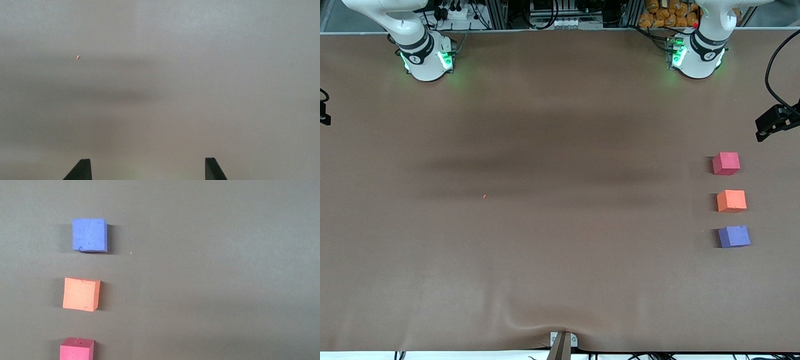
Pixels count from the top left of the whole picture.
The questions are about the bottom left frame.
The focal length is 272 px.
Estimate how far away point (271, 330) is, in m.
0.590
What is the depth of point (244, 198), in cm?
55.3
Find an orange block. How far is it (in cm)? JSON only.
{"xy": [80, 294], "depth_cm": 52.8}
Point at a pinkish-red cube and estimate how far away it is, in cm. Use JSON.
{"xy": [76, 357], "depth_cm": 55.0}
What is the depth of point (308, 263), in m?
0.569
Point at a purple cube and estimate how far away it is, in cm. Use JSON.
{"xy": [90, 236], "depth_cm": 51.4}
